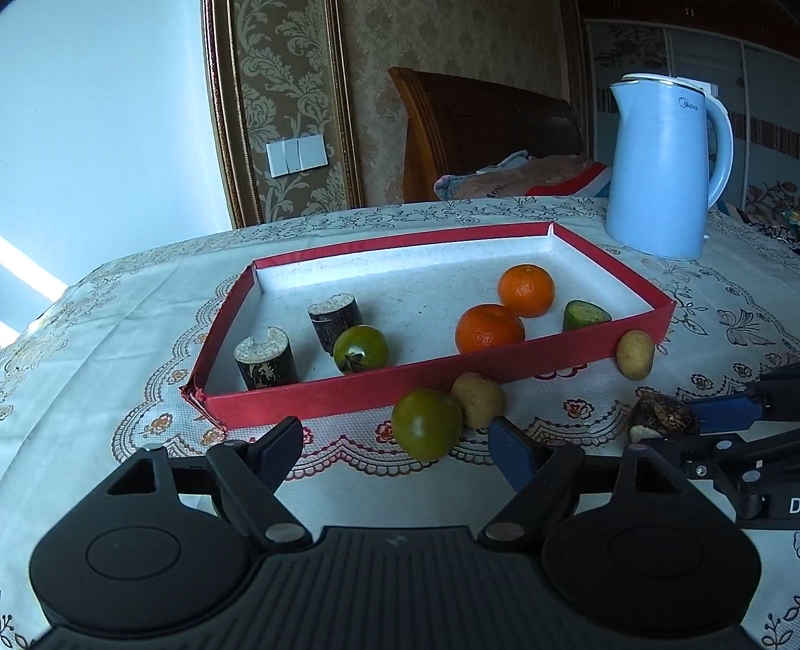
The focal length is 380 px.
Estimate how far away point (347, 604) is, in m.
0.04
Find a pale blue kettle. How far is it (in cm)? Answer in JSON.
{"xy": [665, 165], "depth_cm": 32.5}
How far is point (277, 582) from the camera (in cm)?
4.5
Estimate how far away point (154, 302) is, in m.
0.37
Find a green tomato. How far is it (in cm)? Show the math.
Location: (360, 348)
Endpoints: (333, 353), (386, 343)
Size in pixels = √((386 - 333)² + (353 - 343)²) = 54 px
True size ≈ 3.2 cm
Distance from the camera = focal length × true size / size in pixels = 380 × 3.2 / 54 = 22.5 cm
